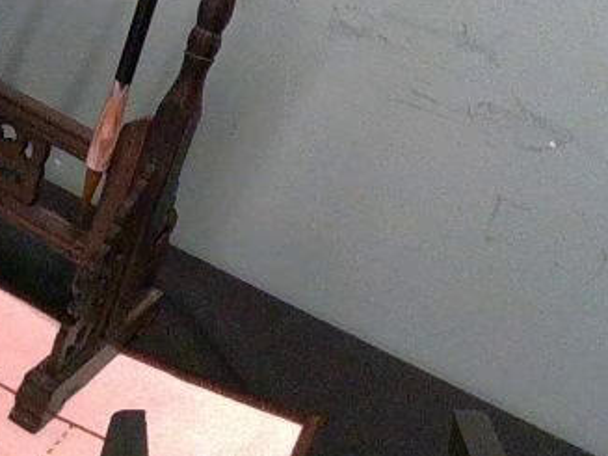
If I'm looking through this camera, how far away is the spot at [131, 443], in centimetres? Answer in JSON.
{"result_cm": 15.1}
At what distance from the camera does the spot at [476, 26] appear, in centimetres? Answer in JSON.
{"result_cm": 37.0}
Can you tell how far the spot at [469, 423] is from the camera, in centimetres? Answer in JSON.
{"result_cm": 16.1}
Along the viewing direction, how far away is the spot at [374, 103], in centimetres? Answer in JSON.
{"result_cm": 39.4}
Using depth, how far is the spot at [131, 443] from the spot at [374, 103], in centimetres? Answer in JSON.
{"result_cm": 27.7}
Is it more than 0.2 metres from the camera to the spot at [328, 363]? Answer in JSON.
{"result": true}
